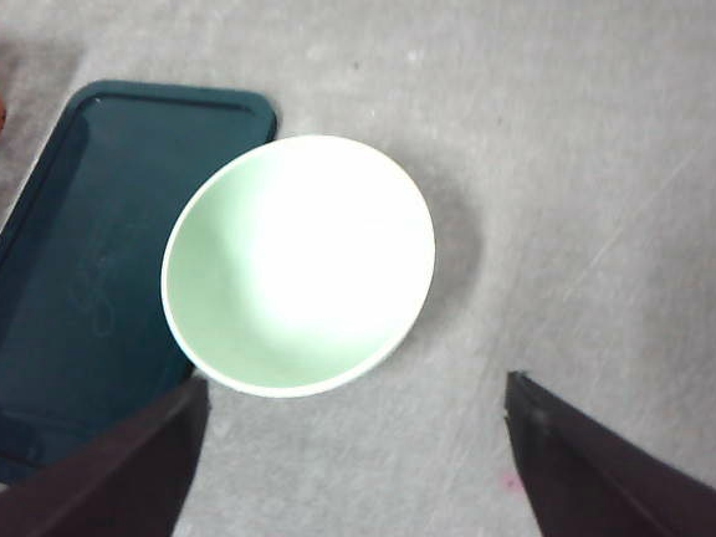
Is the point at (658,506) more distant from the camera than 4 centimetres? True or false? True.
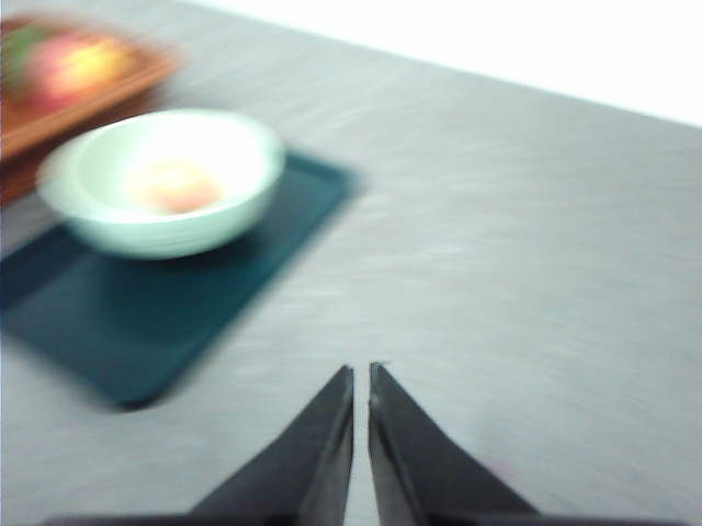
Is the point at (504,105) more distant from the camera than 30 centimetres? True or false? True.
